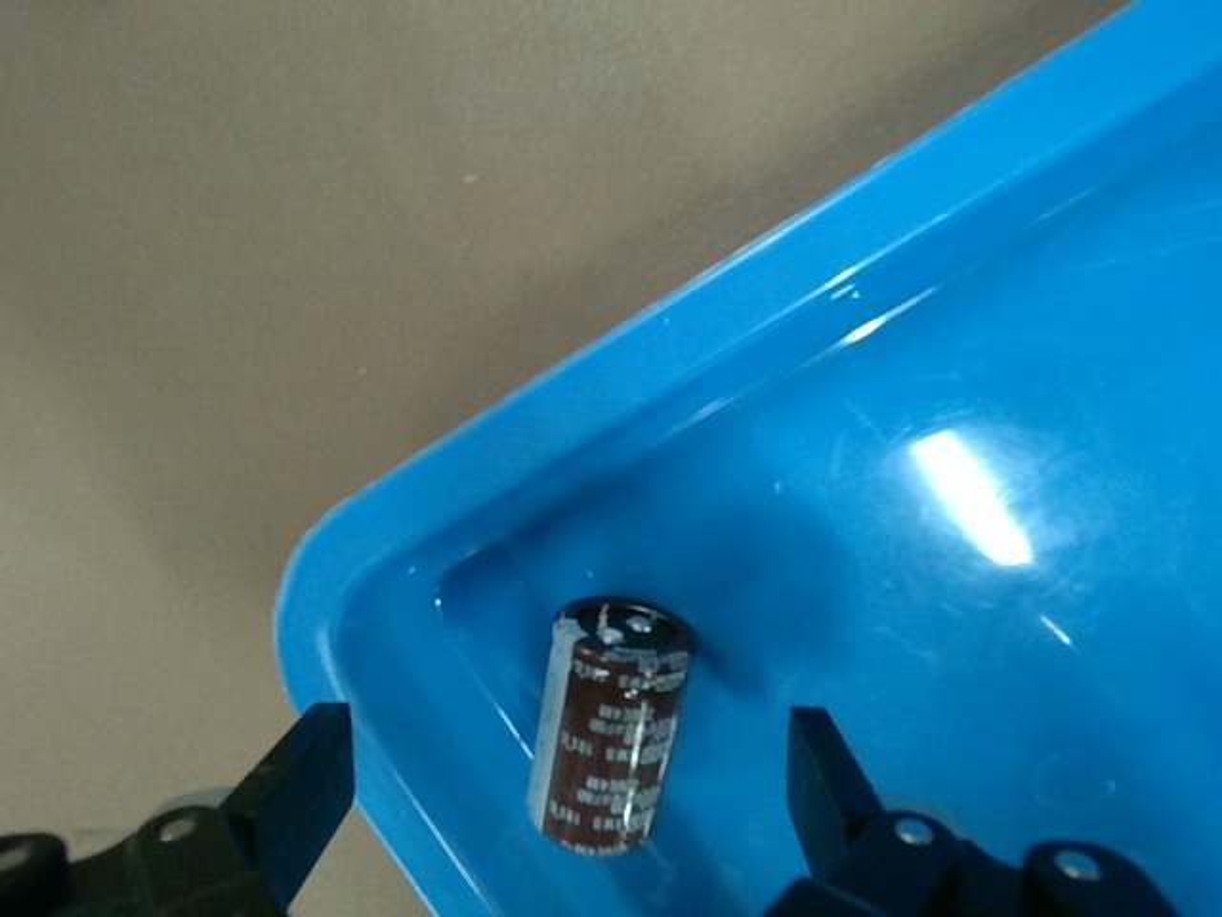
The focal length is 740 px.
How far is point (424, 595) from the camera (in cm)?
17.0
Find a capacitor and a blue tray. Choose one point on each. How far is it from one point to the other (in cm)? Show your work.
Capacitor: at (621, 654), depth ≈ 14.2 cm
Blue tray: at (905, 453), depth ≈ 15.4 cm
Offset across the image ≈ 7.1 cm
Depth offset = 15.4 - 14.2 = 1.2 cm
Total distance = sqrt(offset across the image^2 + depth offset^2) = sqrt(7.1^2 + 1.2^2) = 7.2 cm
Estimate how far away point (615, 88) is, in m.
0.149
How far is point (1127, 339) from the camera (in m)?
0.143
